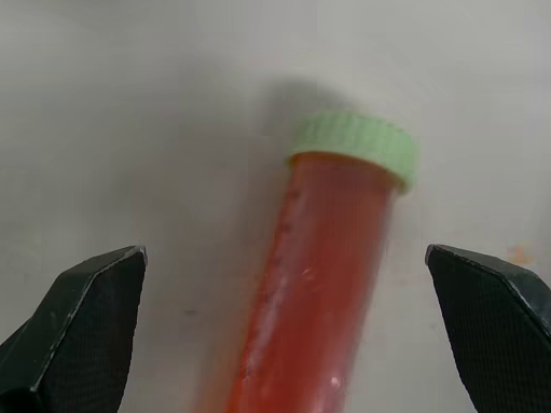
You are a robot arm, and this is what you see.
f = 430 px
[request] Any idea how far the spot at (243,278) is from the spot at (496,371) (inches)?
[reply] ~2.6 in
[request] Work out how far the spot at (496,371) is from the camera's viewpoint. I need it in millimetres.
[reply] ~75 mm
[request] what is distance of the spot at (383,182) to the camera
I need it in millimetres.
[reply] ~115 mm
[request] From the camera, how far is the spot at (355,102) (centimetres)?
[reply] ~13.9 cm
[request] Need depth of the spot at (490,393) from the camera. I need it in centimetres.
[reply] ~7.6 cm
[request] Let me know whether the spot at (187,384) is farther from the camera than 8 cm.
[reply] yes
